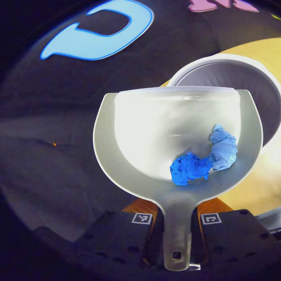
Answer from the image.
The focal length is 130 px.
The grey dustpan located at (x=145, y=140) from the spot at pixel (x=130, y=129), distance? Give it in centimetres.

About 2.5 cm, straight-line.

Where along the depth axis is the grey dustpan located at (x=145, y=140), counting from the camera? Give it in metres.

Estimated at 0.155 m.

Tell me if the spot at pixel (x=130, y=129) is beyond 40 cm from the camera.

no

